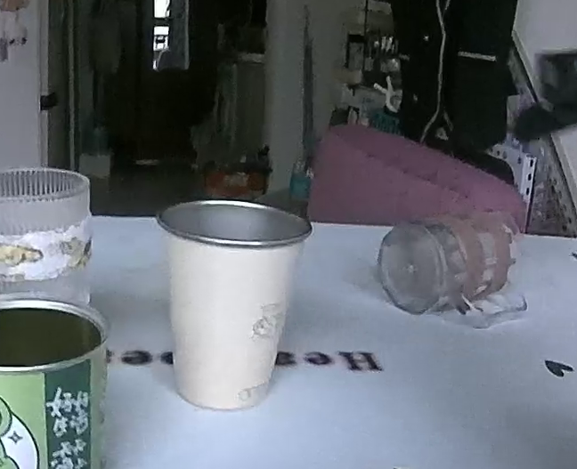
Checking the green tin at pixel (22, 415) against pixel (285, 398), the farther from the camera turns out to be pixel (285, 398).
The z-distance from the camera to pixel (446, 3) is one thousand two hundred thirty millimetres.
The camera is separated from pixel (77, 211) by three hundred nineteen millimetres.
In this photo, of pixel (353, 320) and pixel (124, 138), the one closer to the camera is pixel (353, 320).
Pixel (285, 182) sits two thousand nine hundred ninety millimetres from the camera.
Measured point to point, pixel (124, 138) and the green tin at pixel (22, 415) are four thousand four hundred six millimetres apart.
